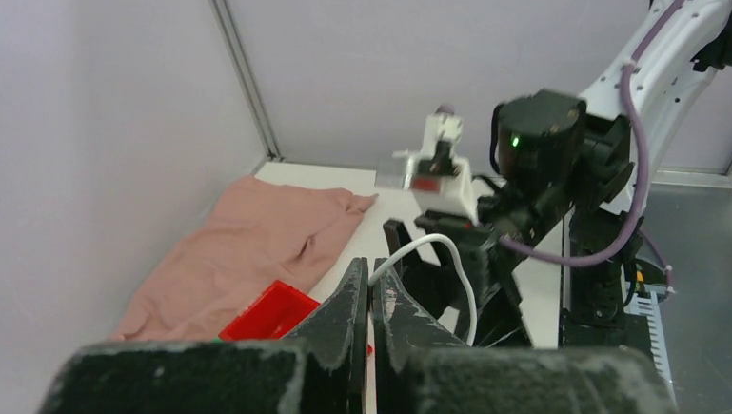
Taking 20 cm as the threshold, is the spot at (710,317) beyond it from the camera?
yes

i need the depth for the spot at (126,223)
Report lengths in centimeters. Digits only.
74.8

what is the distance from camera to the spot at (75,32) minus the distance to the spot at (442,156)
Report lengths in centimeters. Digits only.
37.4

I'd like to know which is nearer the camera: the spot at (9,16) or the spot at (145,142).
spot at (9,16)

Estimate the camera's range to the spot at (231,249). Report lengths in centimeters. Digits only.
80.3

